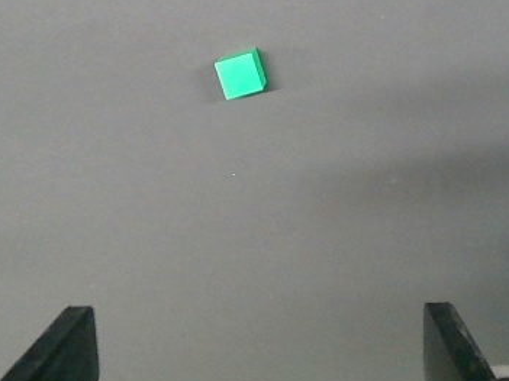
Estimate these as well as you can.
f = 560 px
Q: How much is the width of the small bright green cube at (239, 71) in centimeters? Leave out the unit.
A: 4.2
